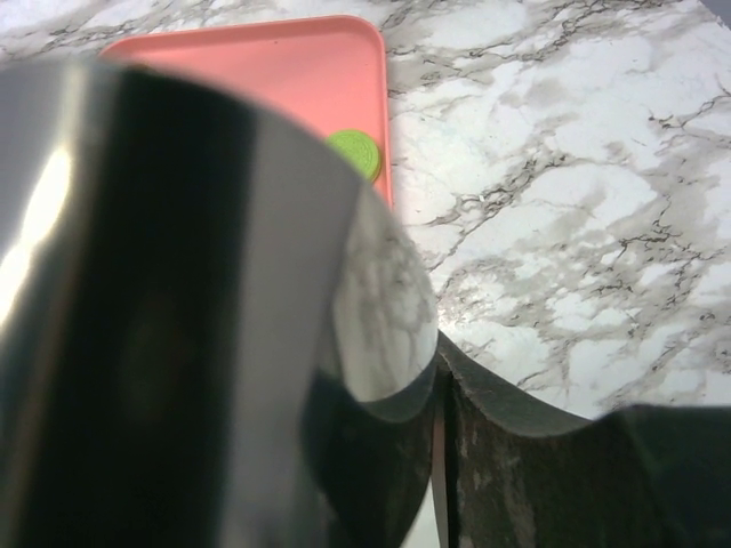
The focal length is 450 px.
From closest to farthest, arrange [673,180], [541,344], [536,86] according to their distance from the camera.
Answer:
[541,344]
[673,180]
[536,86]

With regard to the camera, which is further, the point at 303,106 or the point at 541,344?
the point at 303,106

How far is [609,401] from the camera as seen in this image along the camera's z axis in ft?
0.80

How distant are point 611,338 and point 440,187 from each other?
0.447 feet

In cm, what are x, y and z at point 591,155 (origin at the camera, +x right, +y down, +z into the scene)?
(14.4, -7.9, 28.8)

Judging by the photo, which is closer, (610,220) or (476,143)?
(610,220)

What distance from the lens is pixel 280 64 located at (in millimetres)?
327

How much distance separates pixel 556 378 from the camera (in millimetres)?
250

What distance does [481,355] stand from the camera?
258 mm

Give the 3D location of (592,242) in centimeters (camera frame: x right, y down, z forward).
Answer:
(13.6, -2.1, 27.2)

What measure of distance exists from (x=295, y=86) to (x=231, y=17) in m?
0.09

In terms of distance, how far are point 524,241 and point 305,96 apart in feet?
0.60

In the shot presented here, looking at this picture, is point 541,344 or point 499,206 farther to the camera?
point 499,206

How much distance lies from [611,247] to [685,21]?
7.26 inches

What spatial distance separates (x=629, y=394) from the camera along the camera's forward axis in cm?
24.5

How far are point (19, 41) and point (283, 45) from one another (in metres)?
0.23

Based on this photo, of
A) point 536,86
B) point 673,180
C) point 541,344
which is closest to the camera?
point 541,344

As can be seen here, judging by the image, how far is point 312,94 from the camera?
31.7 cm

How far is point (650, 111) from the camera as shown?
0.29 metres

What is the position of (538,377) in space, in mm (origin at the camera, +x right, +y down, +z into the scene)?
(96, 56, 252)

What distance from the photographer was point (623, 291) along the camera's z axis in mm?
261

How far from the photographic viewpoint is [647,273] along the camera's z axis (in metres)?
0.26

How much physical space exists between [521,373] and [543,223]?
95mm
